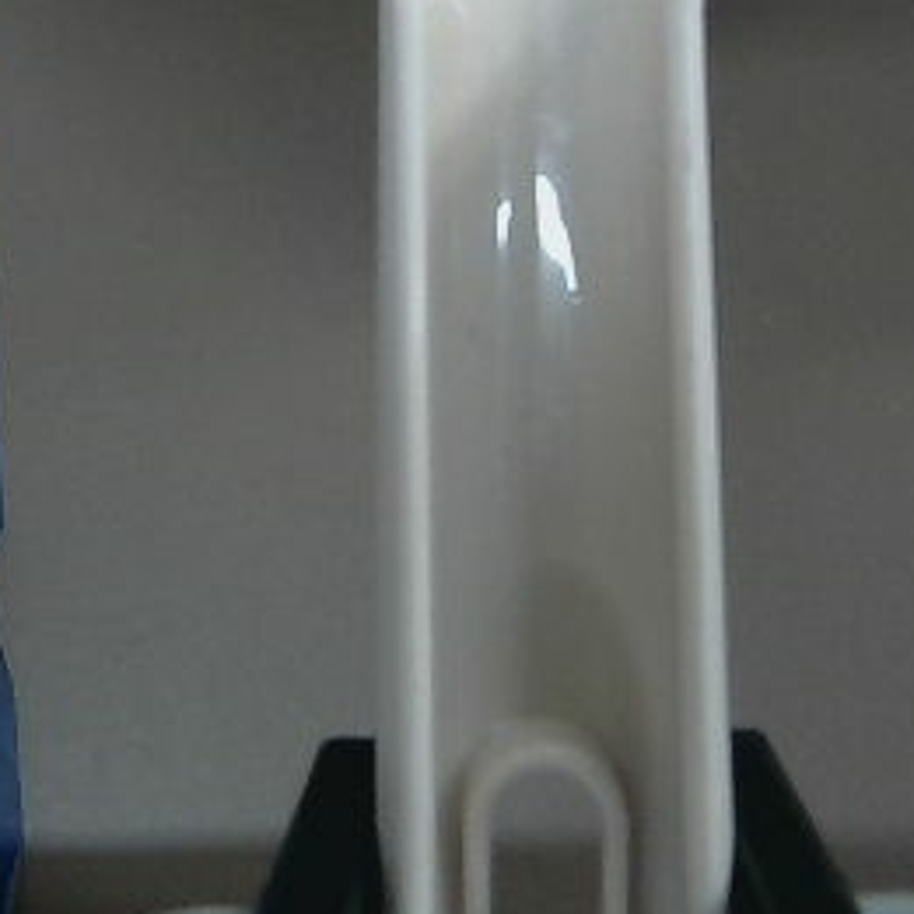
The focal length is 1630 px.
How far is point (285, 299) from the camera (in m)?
0.253
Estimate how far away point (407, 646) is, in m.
0.141
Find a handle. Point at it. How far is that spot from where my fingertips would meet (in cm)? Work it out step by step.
Where the fingertips would meet: at (533, 839), depth ≈ 16.0 cm
Handle: at (551, 355), depth ≈ 15.2 cm
Forward = object depth - fingertip depth = 15.2 - 16.0 = -0.8 cm
Right of the fingertips ≈ 0.1 cm
Down from the fingertips ≈ -4.8 cm
Total distance = √(forward² + right² + down²) = √((-0.8)² + 0.1² + (-4.8)²) = 4.9 cm
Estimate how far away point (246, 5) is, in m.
0.248
